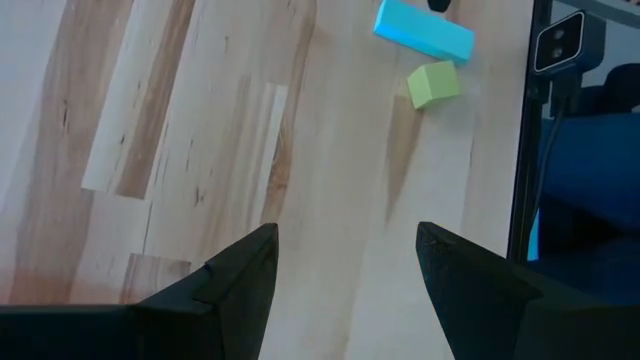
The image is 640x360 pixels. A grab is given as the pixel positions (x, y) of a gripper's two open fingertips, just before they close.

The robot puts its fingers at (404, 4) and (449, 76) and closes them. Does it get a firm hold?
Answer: No

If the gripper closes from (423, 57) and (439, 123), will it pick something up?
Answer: Yes

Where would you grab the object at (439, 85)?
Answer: [[402, 75], [450, 104]]

